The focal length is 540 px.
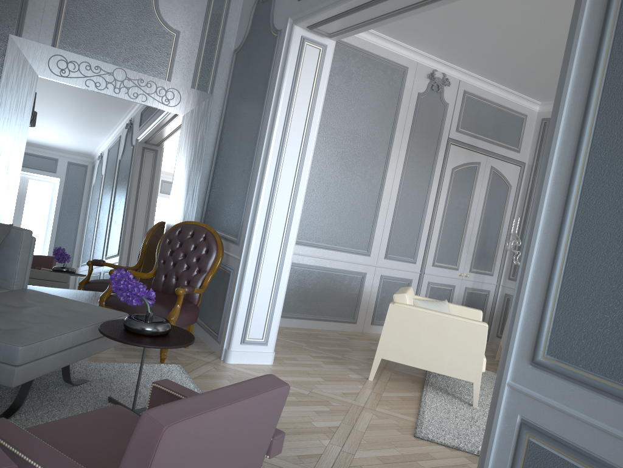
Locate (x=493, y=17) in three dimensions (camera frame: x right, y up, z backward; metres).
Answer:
(1.37, 1.55, -4.04)

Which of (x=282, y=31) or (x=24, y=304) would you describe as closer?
(x=24, y=304)

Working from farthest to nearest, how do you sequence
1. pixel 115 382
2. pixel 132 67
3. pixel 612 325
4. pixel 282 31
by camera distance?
pixel 132 67 > pixel 282 31 > pixel 115 382 > pixel 612 325

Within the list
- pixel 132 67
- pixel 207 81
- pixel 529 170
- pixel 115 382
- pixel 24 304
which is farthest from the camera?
pixel 529 170

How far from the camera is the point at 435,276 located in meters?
5.65

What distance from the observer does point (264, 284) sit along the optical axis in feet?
11.6

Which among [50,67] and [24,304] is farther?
[50,67]

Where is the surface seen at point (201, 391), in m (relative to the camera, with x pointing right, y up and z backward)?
(-0.58, -0.88, -2.85)

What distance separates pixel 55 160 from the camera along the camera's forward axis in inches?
143

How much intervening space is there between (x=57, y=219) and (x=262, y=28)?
1929mm

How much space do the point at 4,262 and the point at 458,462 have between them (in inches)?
97.5

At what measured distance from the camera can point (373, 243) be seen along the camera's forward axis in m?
5.19

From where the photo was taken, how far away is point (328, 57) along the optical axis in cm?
356

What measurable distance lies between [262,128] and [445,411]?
2.13 meters

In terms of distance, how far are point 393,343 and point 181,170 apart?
1.99 m

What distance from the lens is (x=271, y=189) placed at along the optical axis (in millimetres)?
3469

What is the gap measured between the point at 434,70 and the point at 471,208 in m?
1.51

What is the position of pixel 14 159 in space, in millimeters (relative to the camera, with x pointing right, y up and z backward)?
(-1925, 418, -3495)

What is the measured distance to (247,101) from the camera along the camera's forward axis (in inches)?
151

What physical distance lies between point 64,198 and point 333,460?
8.21 feet

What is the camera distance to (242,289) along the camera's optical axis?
3.45 metres

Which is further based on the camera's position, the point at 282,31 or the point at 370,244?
the point at 370,244

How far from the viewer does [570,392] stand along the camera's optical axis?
148 cm
